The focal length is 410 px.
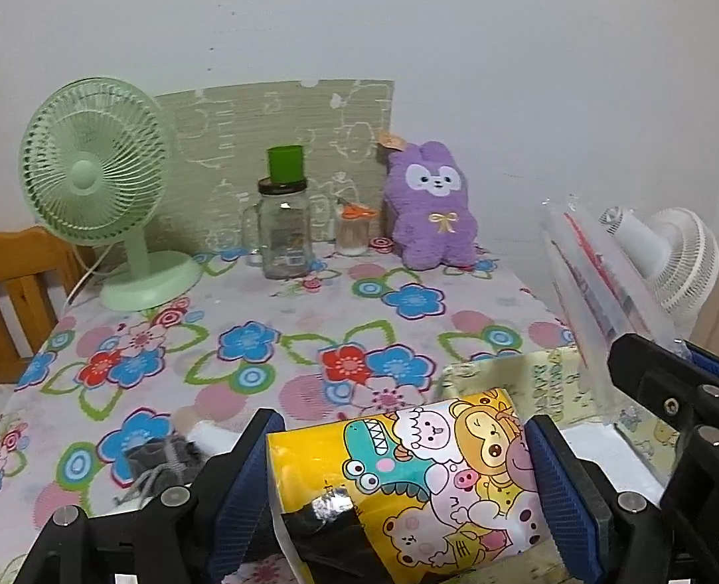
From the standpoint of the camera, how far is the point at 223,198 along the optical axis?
0.665 meters

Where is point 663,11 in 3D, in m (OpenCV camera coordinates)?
(0.670, -0.667, 0.571)

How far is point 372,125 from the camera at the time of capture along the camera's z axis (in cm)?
65.2

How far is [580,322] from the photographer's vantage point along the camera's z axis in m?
0.147

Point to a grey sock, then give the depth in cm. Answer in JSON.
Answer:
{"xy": [160, 463], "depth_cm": 25.9}

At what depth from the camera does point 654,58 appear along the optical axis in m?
0.632

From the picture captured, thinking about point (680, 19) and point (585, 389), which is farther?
point (680, 19)

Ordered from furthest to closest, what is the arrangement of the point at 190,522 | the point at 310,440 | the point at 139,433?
the point at 139,433, the point at 310,440, the point at 190,522

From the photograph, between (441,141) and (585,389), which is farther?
(441,141)

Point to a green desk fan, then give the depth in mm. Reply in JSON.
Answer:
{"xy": [97, 191], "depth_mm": 404}

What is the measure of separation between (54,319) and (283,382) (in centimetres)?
62.7

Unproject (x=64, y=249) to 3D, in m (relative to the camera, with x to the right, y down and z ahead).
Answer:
(-0.531, -0.081, 0.590)

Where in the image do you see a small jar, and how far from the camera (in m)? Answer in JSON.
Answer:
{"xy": [353, 227], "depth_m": 0.642}

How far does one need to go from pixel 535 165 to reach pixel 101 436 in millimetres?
820

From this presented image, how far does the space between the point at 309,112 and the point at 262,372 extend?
1.421 feet

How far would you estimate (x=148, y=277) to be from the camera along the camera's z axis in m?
0.567

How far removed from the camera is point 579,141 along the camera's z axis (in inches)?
28.19

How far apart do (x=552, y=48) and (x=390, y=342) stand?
0.637 m

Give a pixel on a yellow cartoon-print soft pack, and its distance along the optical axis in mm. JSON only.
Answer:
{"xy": [416, 493], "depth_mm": 94}

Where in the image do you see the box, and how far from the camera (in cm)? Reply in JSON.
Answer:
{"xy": [536, 377], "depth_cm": 27.1}

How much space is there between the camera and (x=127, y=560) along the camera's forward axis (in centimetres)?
5.9

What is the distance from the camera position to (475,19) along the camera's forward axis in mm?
579
